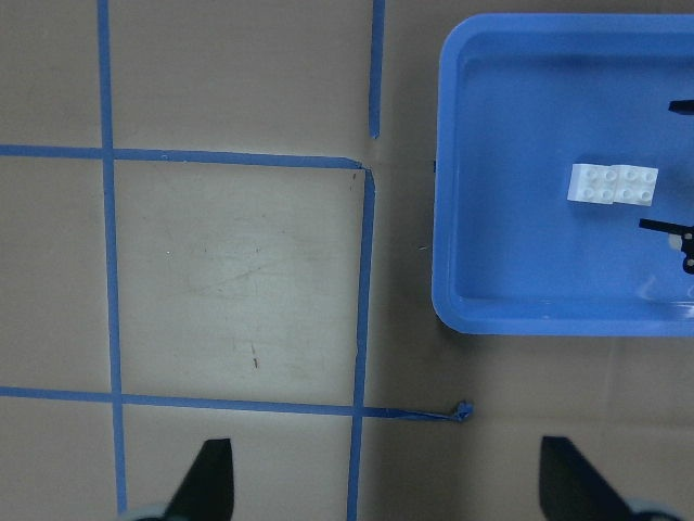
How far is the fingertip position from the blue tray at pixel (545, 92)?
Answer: 37.8 centimeters
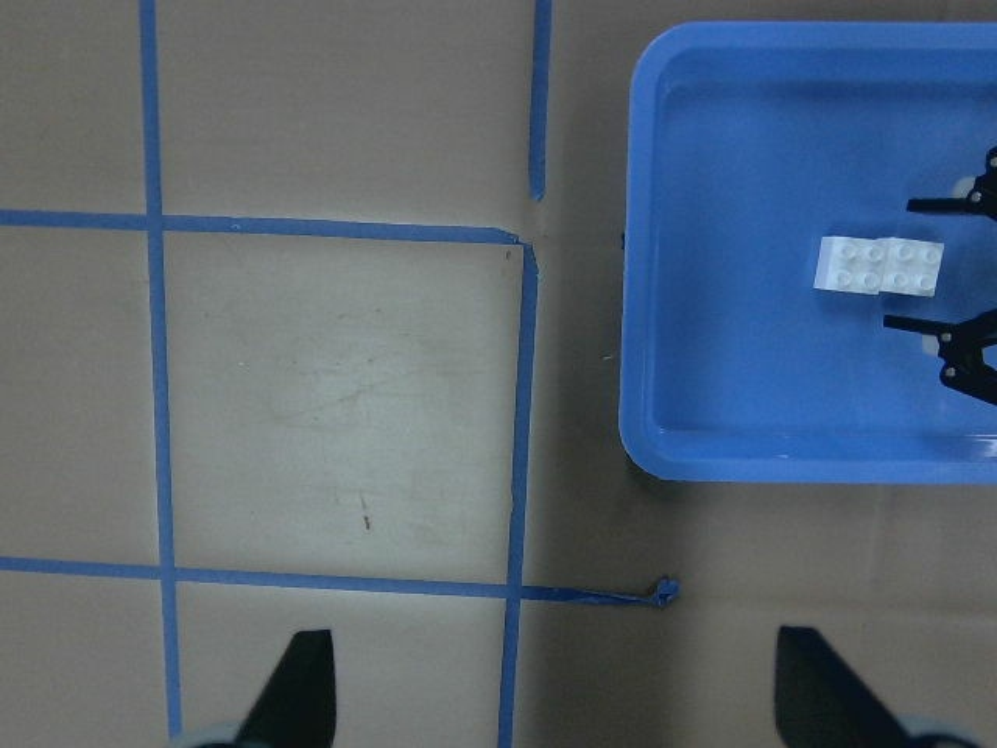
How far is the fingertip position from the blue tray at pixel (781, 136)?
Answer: 37.8 centimeters
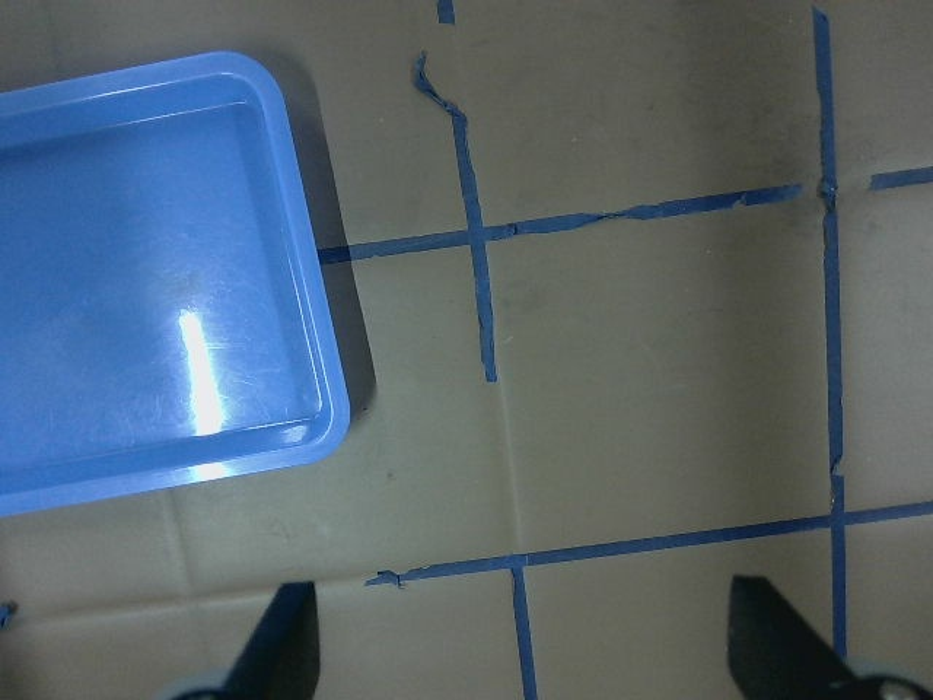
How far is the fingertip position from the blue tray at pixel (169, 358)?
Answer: 38.3 centimeters
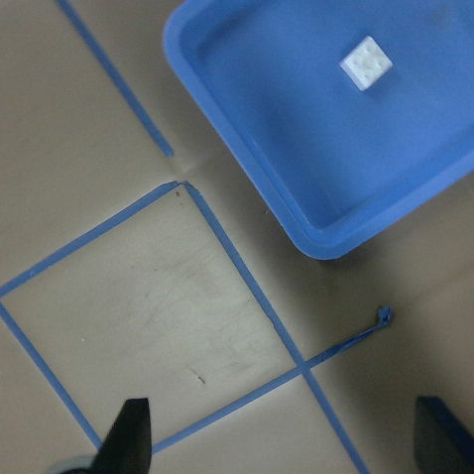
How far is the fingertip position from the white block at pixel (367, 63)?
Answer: 36.7 centimeters
